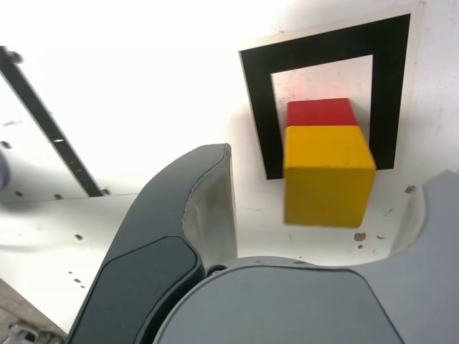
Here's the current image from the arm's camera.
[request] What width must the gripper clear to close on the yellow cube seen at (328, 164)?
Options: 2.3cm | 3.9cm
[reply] 3.9cm
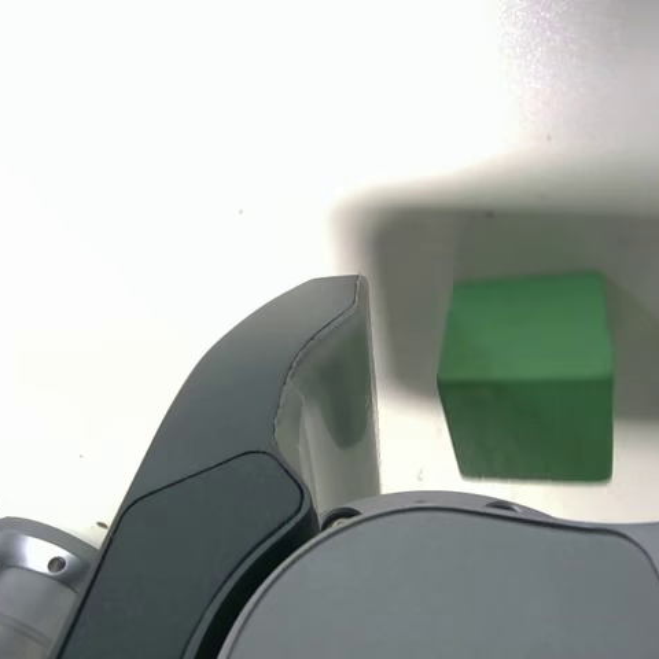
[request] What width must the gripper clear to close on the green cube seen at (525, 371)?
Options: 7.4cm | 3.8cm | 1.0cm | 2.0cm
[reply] 3.8cm
